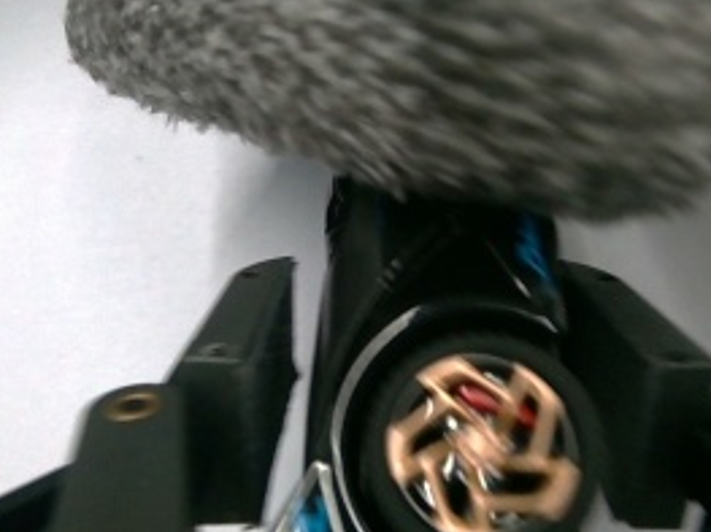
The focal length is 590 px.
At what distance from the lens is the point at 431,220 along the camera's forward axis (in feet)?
0.256

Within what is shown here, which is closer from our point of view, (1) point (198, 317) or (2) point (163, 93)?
(2) point (163, 93)

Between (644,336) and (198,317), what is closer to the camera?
(644,336)

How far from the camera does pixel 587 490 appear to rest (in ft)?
0.206

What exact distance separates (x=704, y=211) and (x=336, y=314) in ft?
0.347

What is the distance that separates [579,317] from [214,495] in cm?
5.3

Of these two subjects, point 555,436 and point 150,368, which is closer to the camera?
point 555,436

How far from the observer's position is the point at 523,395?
0.221 ft

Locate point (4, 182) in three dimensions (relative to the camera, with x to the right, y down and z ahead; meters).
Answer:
(-0.098, -0.023, 0.164)

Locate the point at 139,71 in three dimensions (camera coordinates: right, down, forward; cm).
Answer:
(-3.1, -2.8, 8.4)

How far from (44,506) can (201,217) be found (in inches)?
3.89

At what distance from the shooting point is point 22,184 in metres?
0.163

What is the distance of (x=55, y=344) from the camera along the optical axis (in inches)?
5.44

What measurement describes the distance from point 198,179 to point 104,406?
0.340ft

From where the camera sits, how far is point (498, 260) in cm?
7.7

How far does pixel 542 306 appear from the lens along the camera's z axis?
75 millimetres

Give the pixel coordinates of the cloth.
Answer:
[544, 58]

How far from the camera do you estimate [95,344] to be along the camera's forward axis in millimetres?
137
